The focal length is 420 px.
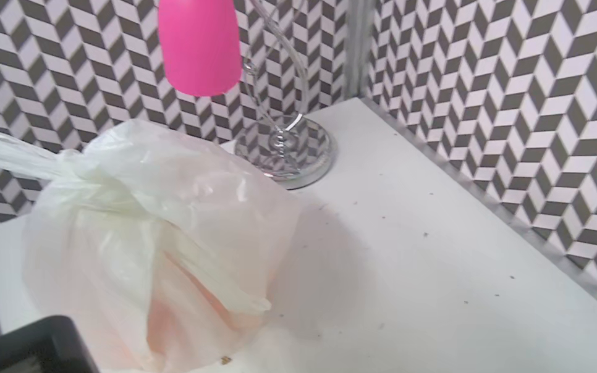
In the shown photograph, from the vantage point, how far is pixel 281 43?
649mm

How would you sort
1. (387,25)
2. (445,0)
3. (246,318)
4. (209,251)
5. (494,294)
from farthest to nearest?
(387,25)
(445,0)
(494,294)
(246,318)
(209,251)

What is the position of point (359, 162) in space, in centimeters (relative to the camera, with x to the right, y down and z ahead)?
(9.0, -2.9, 63.3)

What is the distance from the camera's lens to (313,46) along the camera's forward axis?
2.295 ft

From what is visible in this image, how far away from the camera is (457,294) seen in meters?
0.465

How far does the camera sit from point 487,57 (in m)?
0.530

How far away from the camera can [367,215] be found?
55.2cm

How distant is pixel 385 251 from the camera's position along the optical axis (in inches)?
19.98

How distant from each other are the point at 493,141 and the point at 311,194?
9.15 inches

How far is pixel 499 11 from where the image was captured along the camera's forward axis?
1.643 ft

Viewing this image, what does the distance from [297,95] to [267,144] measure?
130 millimetres

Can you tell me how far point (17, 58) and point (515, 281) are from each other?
0.625 metres

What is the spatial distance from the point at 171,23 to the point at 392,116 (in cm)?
41.2

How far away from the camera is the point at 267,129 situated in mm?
668

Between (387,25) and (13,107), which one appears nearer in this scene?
(13,107)

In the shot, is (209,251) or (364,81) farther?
(364,81)

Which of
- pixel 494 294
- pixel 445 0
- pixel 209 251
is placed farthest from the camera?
pixel 445 0

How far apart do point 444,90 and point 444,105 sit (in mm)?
19

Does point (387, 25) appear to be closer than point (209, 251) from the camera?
No

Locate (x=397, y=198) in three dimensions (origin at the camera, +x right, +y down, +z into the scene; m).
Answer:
(0.131, 0.019, 0.576)

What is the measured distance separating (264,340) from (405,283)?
0.565 ft

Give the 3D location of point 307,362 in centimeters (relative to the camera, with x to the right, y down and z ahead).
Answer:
(0.9, 16.4, 39.7)

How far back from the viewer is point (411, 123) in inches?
26.86
